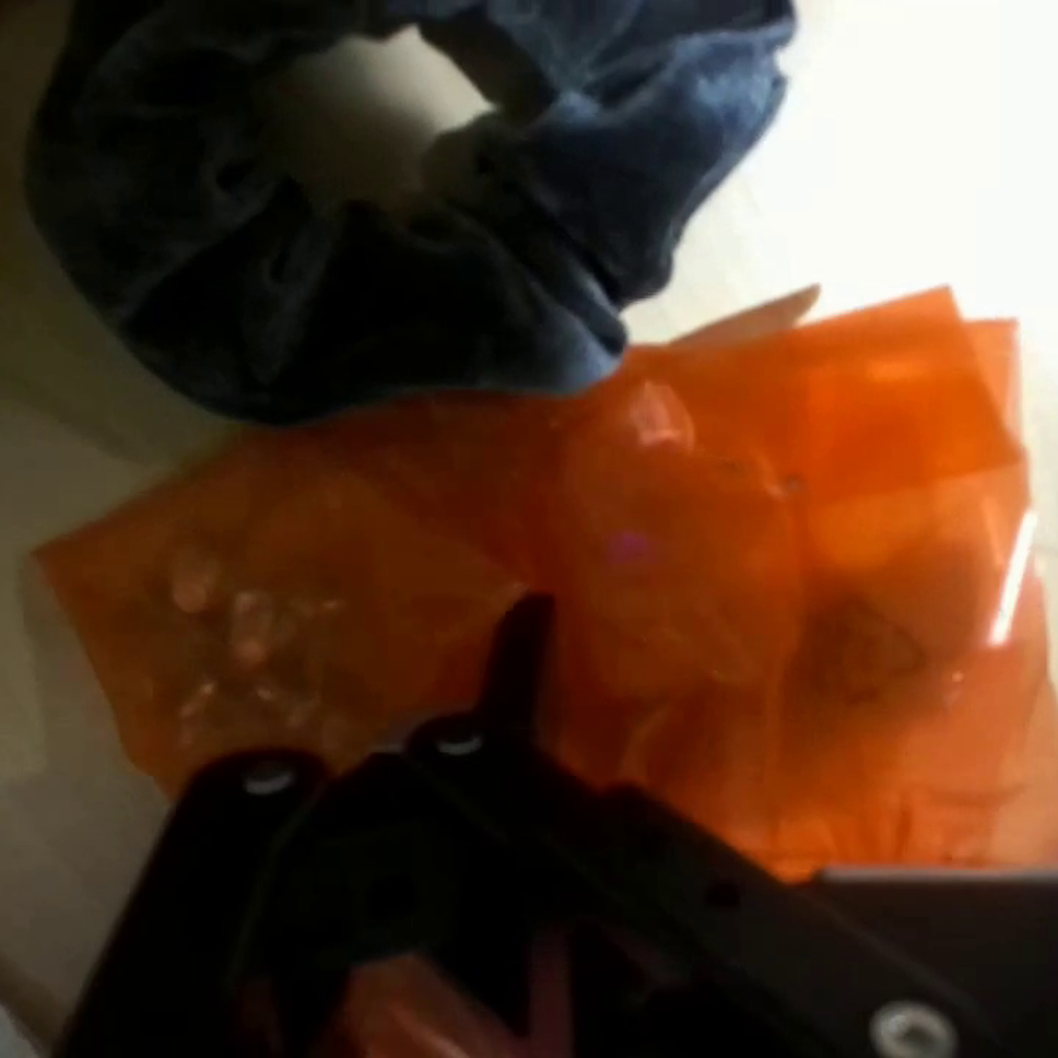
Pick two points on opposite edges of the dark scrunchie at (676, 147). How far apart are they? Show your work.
Physical span ≈ 8.4 cm
Edges: (31, 213), (694, 213)
Apparent span = 694 − 31 = 663 px
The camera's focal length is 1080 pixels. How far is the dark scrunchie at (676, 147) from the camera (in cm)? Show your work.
Distance = focal length × physical span ÷ apparent span = 1080 × 8.4 ÷ 663 = 13.7 cm
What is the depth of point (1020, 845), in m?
0.196
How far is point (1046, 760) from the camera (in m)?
0.200
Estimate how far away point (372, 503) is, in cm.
16.9
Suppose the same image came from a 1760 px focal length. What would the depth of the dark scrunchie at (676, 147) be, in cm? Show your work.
Distance = focal length × physical span ÷ apparent span = 1760 × 8.4 ÷ 663 = 22.3 cm
